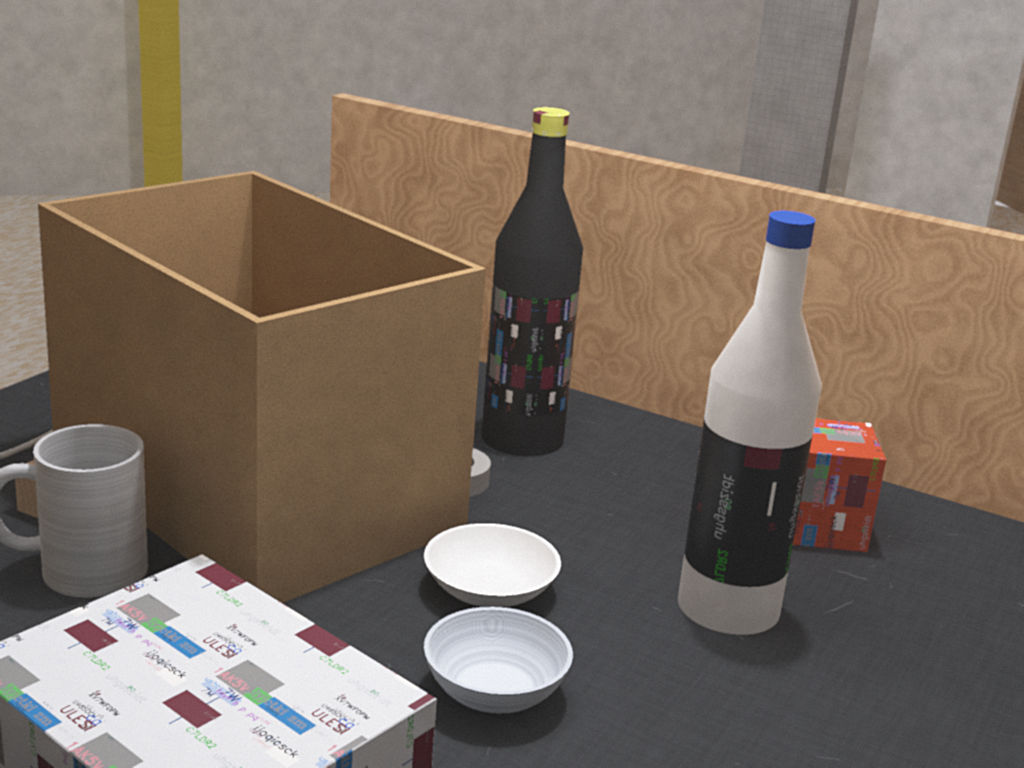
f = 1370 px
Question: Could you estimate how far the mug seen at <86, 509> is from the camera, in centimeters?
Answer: 94.0 centimeters

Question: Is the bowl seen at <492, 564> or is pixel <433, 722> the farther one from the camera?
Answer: The bowl seen at <492, 564>

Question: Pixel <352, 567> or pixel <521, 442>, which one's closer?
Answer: Pixel <352, 567>

